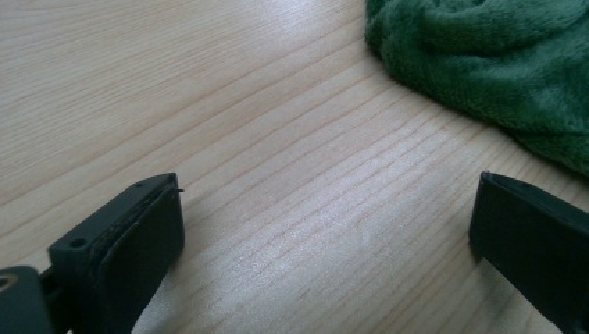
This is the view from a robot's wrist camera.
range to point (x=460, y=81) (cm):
10.9
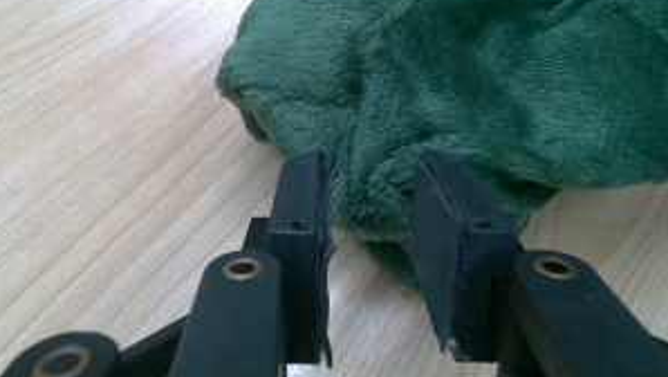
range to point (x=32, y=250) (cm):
15.9
